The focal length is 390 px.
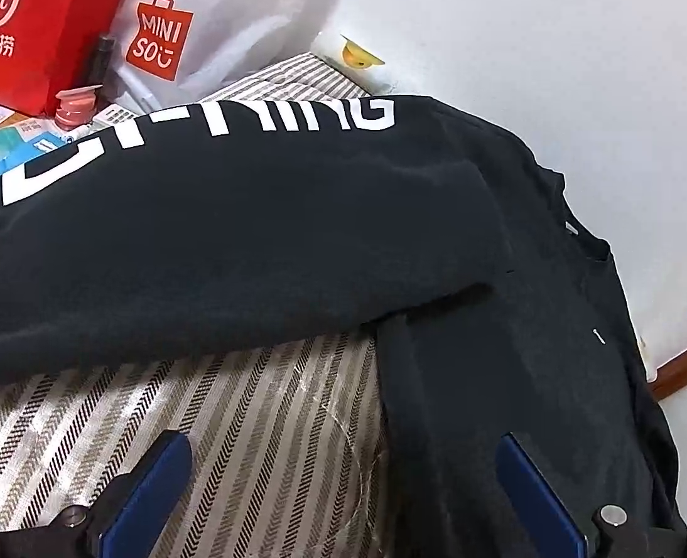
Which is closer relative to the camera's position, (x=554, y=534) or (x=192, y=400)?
(x=554, y=534)

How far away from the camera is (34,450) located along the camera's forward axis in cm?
7.5

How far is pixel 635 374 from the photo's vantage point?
48.4 centimetres

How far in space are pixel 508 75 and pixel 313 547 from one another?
21.75 inches

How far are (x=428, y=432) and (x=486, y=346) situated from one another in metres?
0.100

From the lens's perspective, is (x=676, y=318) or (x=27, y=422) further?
(x=676, y=318)

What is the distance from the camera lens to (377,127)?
333mm

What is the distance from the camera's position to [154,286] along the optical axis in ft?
0.426

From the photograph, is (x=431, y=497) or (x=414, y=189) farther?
(x=414, y=189)

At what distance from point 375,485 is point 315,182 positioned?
0.168 meters

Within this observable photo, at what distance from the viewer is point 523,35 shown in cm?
39.8

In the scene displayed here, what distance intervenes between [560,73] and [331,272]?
1.577 ft

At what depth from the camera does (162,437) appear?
92 millimetres

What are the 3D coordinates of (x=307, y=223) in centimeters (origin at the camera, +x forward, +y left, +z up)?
(19.7, 1.9, 2.9)

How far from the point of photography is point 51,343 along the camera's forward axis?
9.2 cm

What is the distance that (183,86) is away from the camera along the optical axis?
0.381 metres

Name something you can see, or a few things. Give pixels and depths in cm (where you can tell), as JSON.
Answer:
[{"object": "white shopping bag", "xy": [219, 10], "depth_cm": 33.0}, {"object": "red paper bag", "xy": [37, 2]}]

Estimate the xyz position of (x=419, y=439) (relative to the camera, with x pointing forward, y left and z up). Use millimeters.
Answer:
(140, -30, -63)
